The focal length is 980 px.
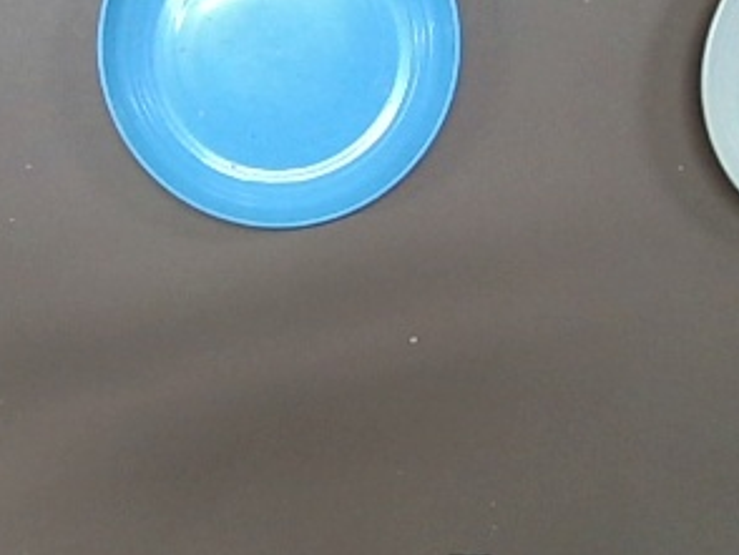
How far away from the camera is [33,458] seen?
580mm

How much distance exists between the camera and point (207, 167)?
54.9 cm

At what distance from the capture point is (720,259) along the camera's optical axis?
610 millimetres

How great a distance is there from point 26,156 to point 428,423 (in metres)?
0.288

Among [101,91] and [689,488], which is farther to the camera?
[689,488]

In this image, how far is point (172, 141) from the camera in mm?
541

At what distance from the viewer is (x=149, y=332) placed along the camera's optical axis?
0.574m

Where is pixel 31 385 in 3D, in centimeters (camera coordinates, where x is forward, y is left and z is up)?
(57.1, 20.4, -6.5)

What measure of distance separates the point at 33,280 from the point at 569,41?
0.340 m

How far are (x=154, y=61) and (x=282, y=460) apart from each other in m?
0.252

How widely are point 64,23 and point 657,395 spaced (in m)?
0.416

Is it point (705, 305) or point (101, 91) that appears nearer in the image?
point (101, 91)

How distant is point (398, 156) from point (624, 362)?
0.189 meters

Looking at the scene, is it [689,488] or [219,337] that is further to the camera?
[689,488]

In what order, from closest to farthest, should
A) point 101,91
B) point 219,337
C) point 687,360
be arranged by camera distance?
point 101,91 < point 219,337 < point 687,360

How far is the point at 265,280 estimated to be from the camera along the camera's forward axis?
577mm

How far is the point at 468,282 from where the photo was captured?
0.593 meters

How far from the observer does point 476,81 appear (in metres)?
0.569

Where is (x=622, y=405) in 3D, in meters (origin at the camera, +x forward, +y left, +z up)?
(0.622, -0.149, -0.076)

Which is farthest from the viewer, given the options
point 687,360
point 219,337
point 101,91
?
point 687,360

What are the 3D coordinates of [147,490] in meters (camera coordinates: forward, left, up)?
(0.594, 0.137, -0.131)

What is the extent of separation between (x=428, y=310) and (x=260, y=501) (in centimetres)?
15.6

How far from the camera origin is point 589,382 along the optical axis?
2.021ft
